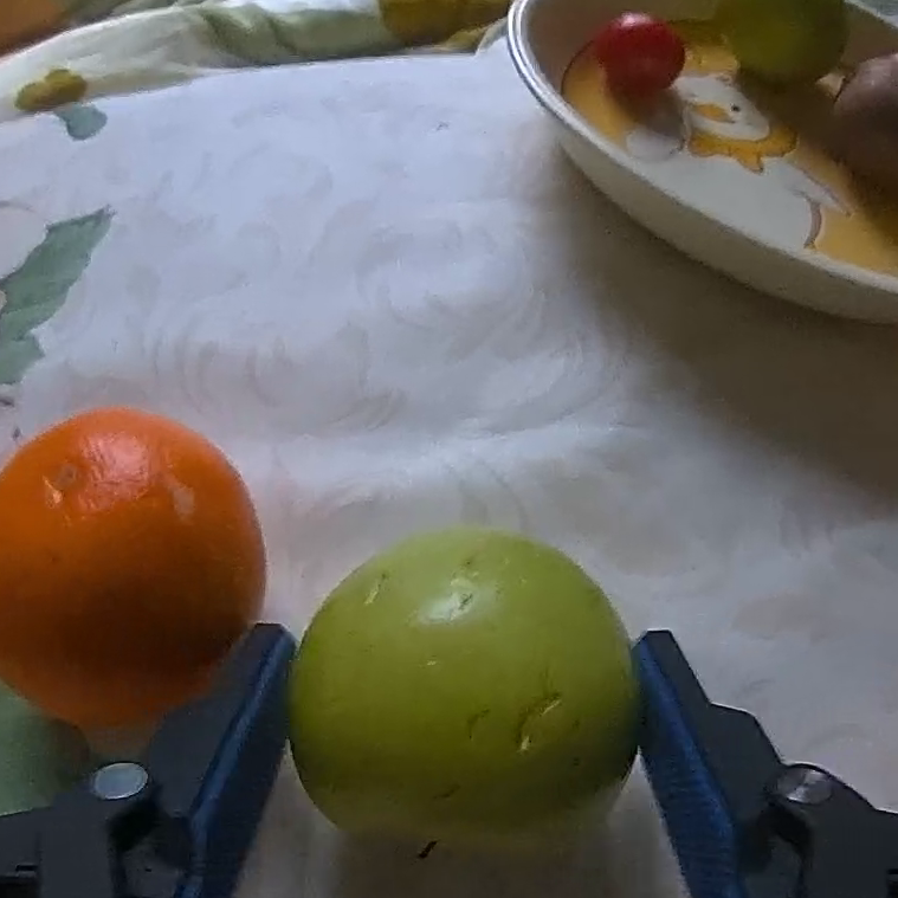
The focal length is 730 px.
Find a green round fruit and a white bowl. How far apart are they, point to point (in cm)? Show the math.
Green round fruit: pixel (466, 696), depth ≈ 8.7 cm
White bowl: pixel (709, 210), depth ≈ 15.2 cm
Offset across the image ≈ 10.1 cm
Depth offset = 15.2 - 8.7 = 6.5 cm
Straight-line distance = √(offset across the image² + depth offset²) = √(10.1² + 6.5²) = 12.0 cm
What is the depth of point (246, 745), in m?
0.09
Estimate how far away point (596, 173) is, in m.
0.18
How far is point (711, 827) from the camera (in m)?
0.07
